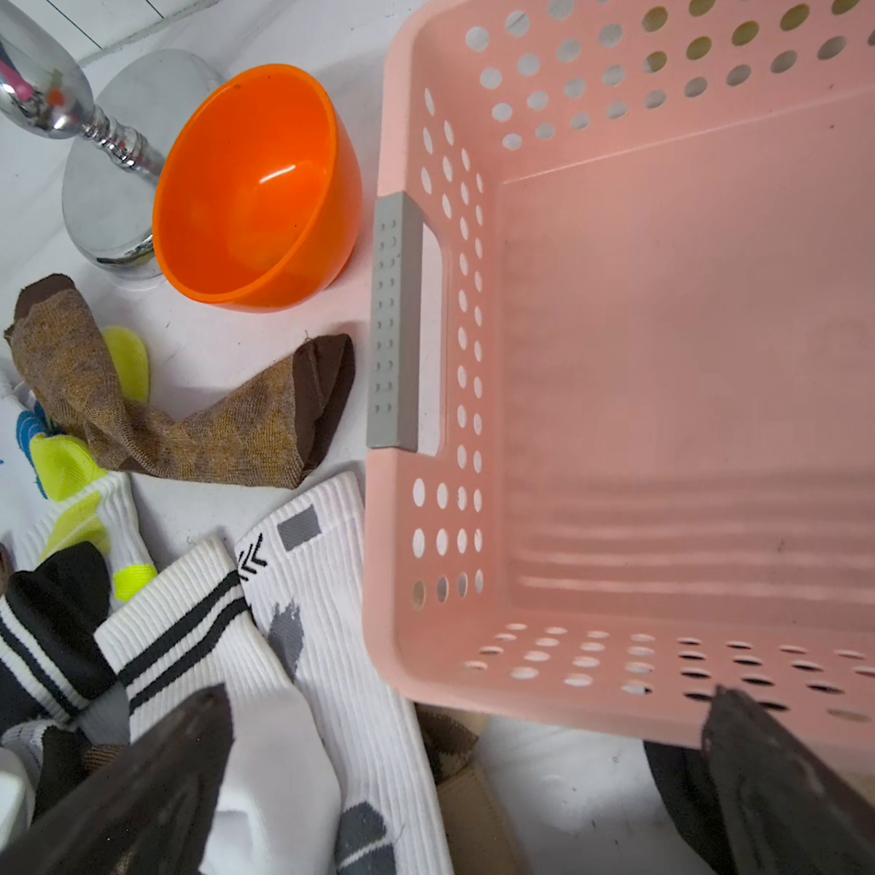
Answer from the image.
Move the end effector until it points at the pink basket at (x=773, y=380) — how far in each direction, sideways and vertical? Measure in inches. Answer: Right: 4 inches and up: 1 inch.
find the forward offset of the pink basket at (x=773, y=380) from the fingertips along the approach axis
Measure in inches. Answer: 4 inches.
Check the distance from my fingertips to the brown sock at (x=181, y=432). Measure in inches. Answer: 9 inches.
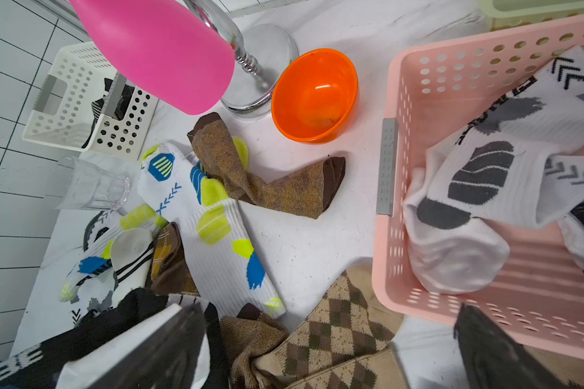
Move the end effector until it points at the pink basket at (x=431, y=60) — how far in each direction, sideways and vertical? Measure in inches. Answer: Right: 4 inches and up: 3 inches.
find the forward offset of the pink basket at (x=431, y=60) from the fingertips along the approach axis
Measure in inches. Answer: 8 inches.
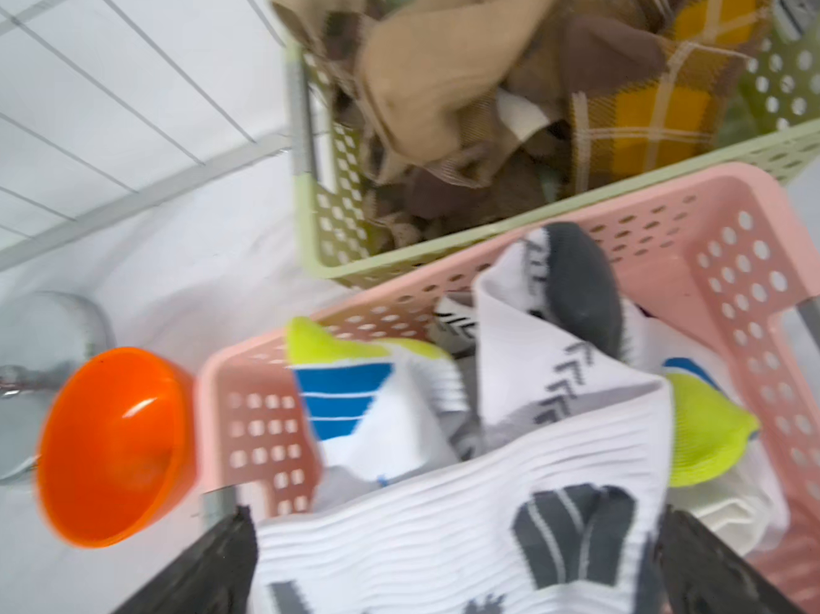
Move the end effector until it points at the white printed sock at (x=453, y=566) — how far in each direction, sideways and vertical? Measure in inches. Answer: Left: 0 inches and down: 3 inches.
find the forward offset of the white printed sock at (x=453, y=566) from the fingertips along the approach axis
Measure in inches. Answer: 2 inches.
